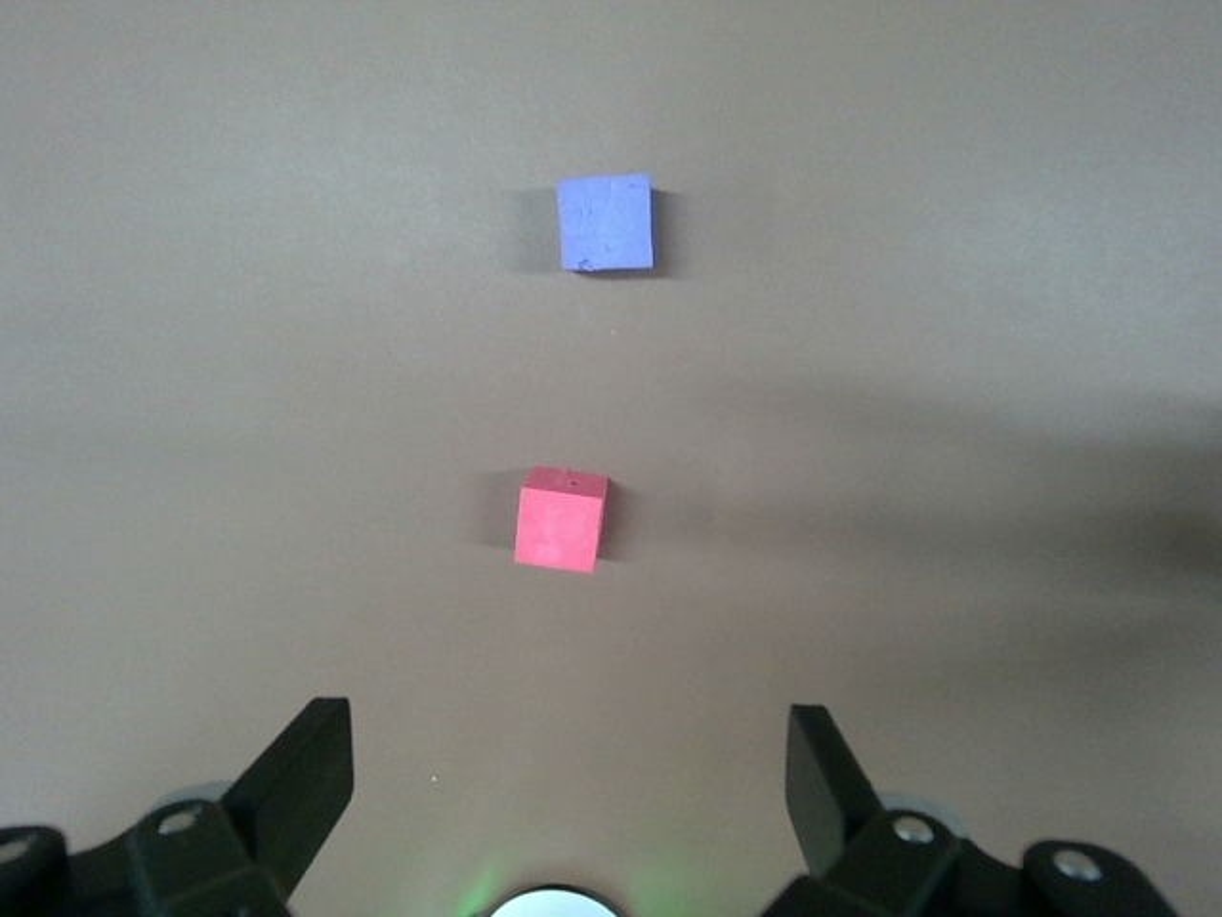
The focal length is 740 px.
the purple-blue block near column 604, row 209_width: 6.0 centimeters
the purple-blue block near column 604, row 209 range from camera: 48.8 centimeters
